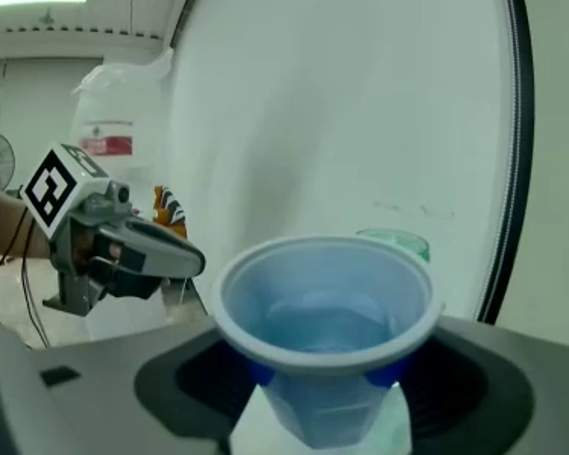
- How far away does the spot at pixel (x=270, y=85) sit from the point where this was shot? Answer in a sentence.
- The depth is 493 millimeters.
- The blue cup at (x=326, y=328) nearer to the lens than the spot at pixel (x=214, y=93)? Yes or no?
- Yes
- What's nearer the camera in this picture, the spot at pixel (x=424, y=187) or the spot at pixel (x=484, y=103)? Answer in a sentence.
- The spot at pixel (x=484, y=103) is nearer.
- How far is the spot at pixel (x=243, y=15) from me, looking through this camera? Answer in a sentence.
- It's 611 millimeters away.
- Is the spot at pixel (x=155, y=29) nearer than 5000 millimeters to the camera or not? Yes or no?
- Yes
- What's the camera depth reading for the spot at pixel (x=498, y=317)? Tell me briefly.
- About 271 millimeters from the camera.
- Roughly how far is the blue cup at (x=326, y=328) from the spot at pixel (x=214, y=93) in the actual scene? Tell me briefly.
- Roughly 1033 millimeters in a straight line.
